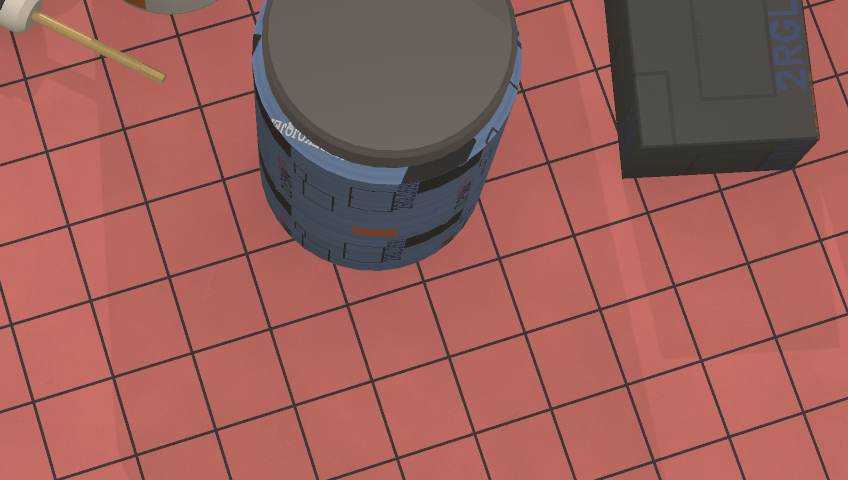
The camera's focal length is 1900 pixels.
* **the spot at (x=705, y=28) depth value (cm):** 72.4
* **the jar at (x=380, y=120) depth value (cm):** 59.4
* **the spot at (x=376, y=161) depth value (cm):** 59.7
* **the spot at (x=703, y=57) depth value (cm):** 72.1
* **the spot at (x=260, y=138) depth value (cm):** 66.9
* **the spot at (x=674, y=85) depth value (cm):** 71.8
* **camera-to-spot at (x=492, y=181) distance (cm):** 75.0
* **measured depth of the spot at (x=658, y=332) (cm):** 74.0
